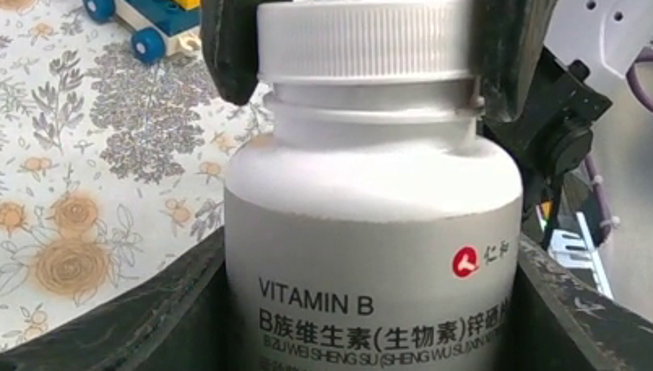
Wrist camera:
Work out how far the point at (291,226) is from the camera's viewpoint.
102 mm.
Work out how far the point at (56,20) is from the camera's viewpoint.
591 mm.
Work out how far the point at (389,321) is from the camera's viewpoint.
102 mm.
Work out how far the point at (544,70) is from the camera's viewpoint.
429 mm.
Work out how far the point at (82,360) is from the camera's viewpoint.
81 mm.
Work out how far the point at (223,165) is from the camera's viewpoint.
525 mm.
